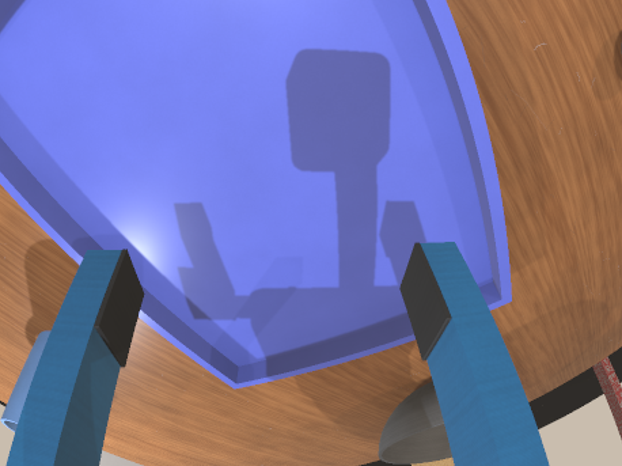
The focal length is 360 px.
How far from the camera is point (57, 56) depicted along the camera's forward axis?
0.363 feet

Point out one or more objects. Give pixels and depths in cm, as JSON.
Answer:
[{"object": "tray", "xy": [236, 120], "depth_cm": 13.9}]

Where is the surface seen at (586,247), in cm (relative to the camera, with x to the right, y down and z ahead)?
(19.6, 1.1, 20.2)

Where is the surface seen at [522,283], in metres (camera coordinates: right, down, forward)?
(0.148, 0.035, 0.219)

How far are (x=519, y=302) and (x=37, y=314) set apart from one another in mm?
379

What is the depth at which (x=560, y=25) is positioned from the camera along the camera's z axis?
114 mm

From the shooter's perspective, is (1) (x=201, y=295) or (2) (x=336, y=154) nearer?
(2) (x=336, y=154)

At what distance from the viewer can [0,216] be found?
0.163 m

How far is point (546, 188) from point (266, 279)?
16.8cm

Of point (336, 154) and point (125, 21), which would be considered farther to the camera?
point (336, 154)

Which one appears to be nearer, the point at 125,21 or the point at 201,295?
the point at 125,21

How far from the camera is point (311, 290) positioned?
205 millimetres

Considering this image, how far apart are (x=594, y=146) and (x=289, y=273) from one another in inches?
7.50

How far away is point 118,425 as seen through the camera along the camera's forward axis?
38.4 cm

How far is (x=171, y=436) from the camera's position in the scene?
0.395m

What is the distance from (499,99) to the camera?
5.47 inches

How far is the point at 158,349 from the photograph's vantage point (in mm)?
251

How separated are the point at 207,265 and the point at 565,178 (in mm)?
210
